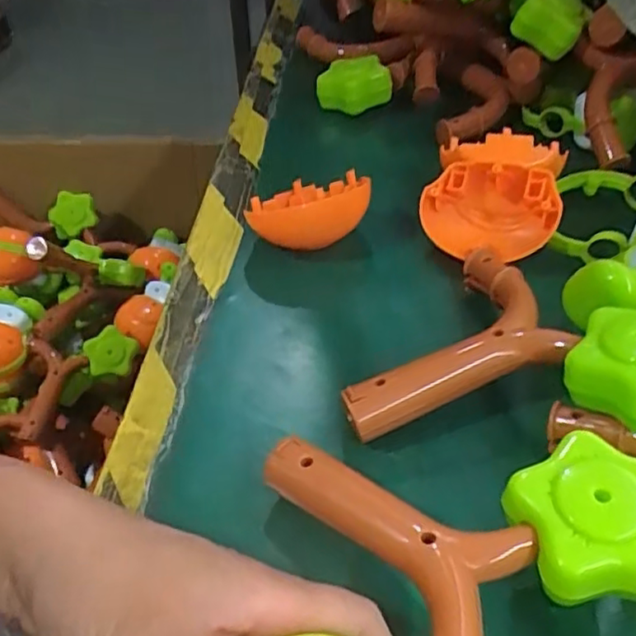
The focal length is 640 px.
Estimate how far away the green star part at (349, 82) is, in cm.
58.9
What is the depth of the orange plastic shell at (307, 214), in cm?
45.5
